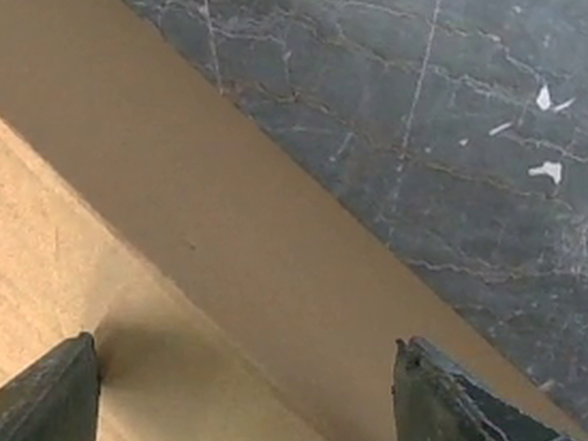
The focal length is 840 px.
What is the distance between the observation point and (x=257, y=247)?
0.194 meters

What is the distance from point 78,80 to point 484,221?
16.7cm

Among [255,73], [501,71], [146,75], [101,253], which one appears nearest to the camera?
[101,253]

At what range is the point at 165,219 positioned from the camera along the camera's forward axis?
0.536ft

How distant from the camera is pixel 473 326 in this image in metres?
0.315

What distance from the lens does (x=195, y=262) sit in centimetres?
15.7

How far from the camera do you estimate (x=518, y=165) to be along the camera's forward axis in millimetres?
300

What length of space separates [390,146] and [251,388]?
7.19 inches

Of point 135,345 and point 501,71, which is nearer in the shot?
point 135,345

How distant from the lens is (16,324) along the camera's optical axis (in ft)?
0.485

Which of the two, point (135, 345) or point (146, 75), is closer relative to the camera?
point (135, 345)

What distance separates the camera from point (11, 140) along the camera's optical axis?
0.142m

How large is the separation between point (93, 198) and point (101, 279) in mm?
14

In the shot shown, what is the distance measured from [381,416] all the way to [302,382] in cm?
2.6

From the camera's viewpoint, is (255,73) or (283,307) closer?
(283,307)

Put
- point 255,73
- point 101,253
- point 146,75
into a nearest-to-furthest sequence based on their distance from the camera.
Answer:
point 101,253 < point 146,75 < point 255,73

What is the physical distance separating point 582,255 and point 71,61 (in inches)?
7.55

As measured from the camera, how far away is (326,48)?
308 mm

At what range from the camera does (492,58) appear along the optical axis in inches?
11.60

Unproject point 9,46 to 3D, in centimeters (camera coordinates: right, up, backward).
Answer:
(-6.0, 3.7, -17.6)

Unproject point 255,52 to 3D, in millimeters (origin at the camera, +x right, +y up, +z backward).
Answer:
(-15, 62, -315)

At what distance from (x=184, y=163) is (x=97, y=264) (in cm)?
6.6

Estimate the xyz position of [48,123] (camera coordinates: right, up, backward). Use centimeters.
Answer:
(-4.7, 1.8, -15.8)
